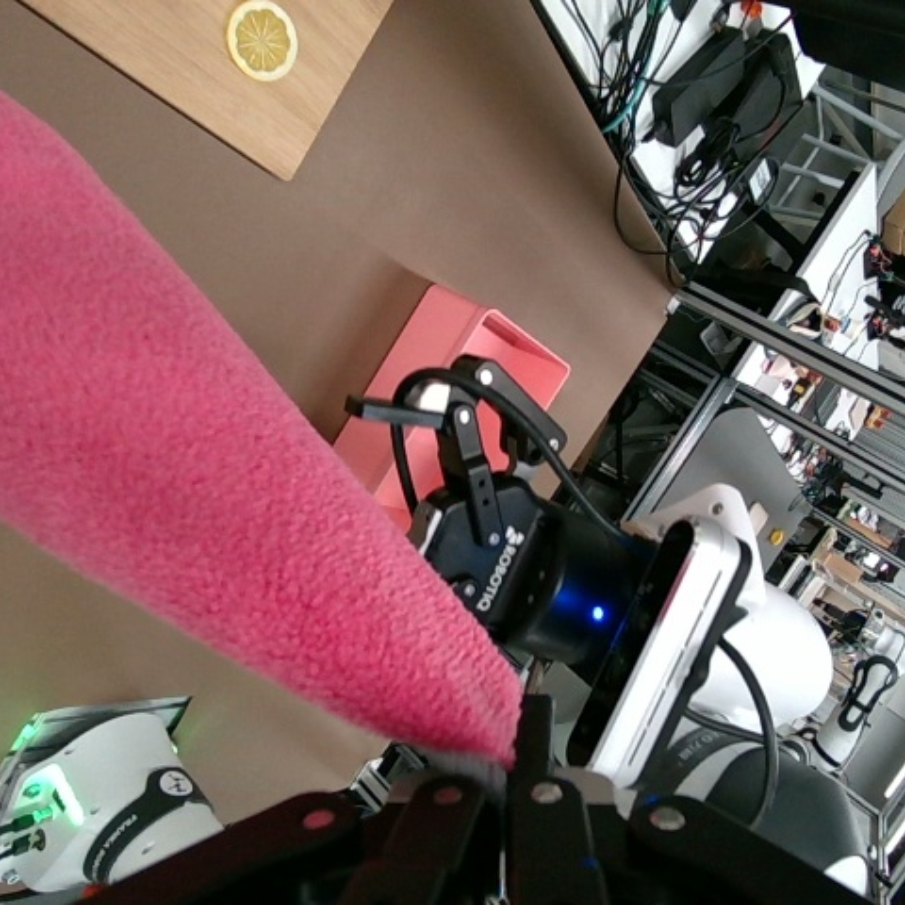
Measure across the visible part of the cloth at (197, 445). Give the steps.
True size ≈ 5.0 cm
Opposite edges: (66, 560), (272, 380)
Apparent size = √((272 − 66)² + (560 − 380)²) = 274 px
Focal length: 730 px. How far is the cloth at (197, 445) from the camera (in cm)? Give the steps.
Distance = focal length × true size / apparent size = 730 × 5.0 / 274 = 13.3 cm
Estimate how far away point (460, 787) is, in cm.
11.9
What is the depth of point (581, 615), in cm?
29.9
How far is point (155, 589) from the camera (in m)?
0.13
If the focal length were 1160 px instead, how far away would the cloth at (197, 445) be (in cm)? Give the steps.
Distance = focal length × true size / apparent size = 1160 × 5.0 / 274 = 21.2 cm
